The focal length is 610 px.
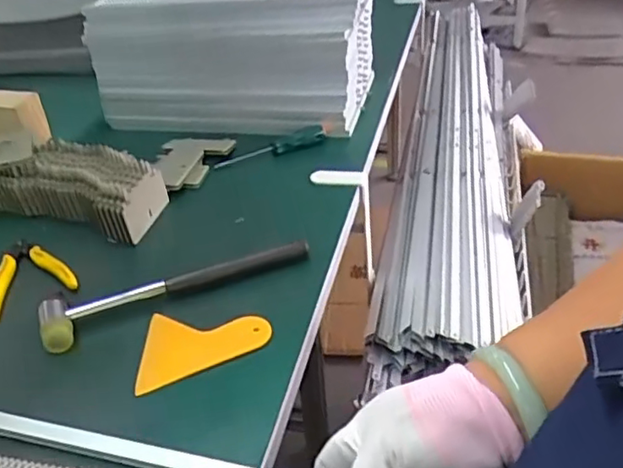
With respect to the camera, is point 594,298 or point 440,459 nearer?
point 440,459

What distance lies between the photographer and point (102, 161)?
25.36 inches

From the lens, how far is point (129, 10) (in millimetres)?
756

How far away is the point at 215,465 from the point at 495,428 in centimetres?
17.0

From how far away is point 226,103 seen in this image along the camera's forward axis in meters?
0.765

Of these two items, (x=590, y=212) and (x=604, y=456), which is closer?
(x=604, y=456)

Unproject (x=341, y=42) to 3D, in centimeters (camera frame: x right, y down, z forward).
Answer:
(3.4, -21.5, 68.7)

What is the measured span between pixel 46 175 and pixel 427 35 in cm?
87.1

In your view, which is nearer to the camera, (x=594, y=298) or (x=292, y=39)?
(x=594, y=298)

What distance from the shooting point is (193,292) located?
1.762ft

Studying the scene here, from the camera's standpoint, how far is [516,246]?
2.773ft

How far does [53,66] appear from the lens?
1.072 metres

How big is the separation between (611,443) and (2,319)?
0.488 m

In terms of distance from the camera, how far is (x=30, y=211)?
65.2cm

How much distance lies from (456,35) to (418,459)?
1.128 metres

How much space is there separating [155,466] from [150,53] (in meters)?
0.542

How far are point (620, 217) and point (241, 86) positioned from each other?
74.0 centimetres

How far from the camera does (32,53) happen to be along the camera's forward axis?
1.094 metres

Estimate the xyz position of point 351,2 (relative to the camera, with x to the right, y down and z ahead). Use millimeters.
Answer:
(44, -257, 683)

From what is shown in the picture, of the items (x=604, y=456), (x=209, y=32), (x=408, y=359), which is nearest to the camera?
(x=604, y=456)

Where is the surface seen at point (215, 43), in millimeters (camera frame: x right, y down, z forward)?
(-115, -229, 733)

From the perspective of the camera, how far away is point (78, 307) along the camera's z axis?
0.504m

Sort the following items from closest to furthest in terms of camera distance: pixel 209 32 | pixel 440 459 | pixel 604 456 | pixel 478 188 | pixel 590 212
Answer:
pixel 604 456 < pixel 440 459 < pixel 209 32 < pixel 478 188 < pixel 590 212
